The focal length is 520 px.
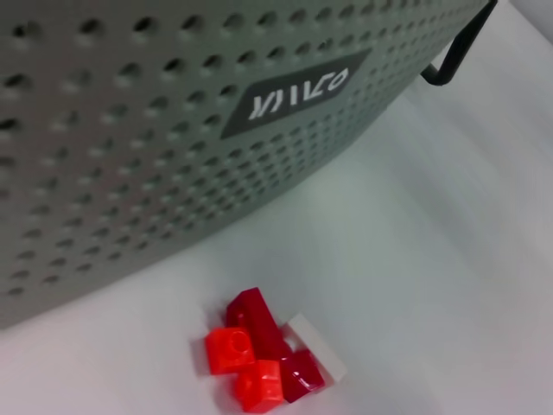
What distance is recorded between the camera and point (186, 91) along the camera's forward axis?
11.4cm

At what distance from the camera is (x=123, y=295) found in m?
0.204

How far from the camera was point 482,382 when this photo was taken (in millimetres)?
273

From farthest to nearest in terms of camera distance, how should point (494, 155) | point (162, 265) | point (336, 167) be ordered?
point (494, 155), point (336, 167), point (162, 265)

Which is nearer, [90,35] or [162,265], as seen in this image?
[90,35]

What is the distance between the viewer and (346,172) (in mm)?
317

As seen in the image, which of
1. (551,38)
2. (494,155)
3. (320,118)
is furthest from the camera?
(551,38)

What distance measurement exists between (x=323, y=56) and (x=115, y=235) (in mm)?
78

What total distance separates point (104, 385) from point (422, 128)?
300mm

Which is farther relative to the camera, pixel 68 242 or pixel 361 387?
pixel 361 387

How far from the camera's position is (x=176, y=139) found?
12.9cm

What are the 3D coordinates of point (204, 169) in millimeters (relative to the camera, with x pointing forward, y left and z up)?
(156, 20, 12)

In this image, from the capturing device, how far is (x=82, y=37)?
0.274 feet

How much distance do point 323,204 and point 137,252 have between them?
13.6 cm

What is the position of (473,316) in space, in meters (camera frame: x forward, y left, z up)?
(0.300, -0.114, -0.060)

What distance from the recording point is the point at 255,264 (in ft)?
0.800

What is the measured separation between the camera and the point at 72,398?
0.176 metres

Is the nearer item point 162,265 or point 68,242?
point 68,242

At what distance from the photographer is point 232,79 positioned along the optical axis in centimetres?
12.1

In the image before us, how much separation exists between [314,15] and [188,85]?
1.36 inches

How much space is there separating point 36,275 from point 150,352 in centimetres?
6.6

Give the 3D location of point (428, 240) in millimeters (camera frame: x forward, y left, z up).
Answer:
(319, -95, -18)

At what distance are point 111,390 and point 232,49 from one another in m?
0.128
